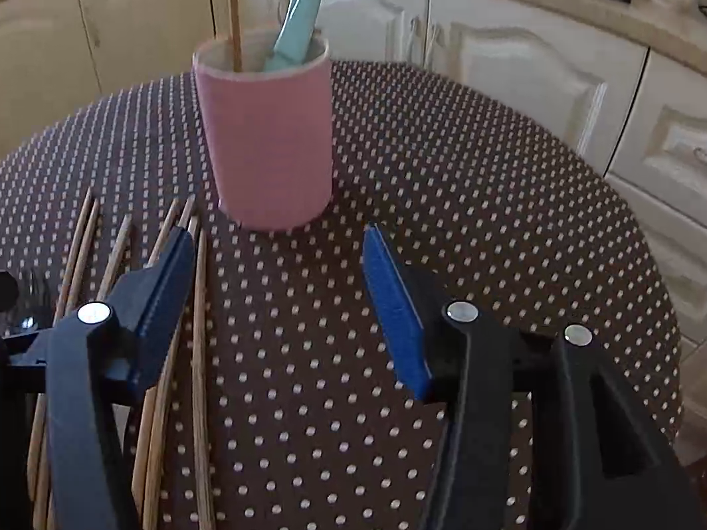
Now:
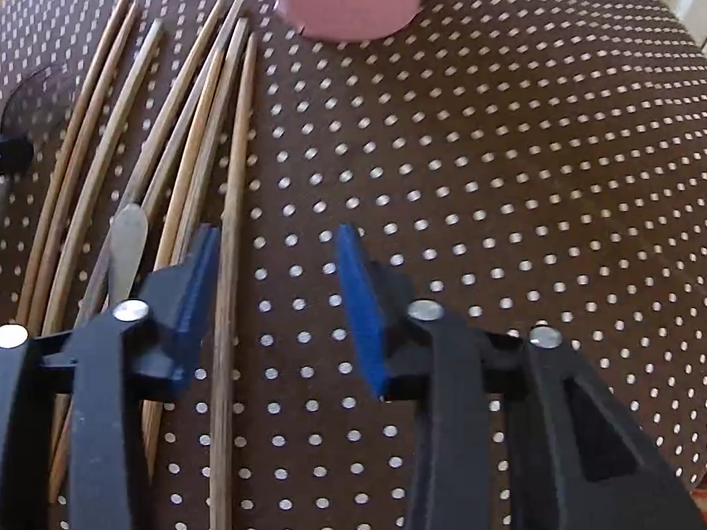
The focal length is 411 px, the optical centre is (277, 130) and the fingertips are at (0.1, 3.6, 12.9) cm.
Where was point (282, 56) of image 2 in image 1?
[226, 246]
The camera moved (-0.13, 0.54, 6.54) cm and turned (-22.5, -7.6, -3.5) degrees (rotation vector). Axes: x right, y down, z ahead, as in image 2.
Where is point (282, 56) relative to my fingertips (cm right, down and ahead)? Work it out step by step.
In image 1: (226, 246)
Lens distortion: too large to triangulate
Estimated depth ≈ 19.4 cm
Right of the camera = (x − centre x) × depth ÷ focal length = (282 − 277) × 19.4 ÷ 411 = 0.2 cm
Down from the camera = (y − centre y) × depth ÷ focal length = (56 − 130) × 19.4 ÷ 411 = -3.5 cm
Offset = (right, down, depth) − fingertips = (0.2, -3.5, 19.4) − (0.1, 3.6, 12.9) = (0.1, -7.1, 6.5) cm
Is that point where the fingertips would close? no
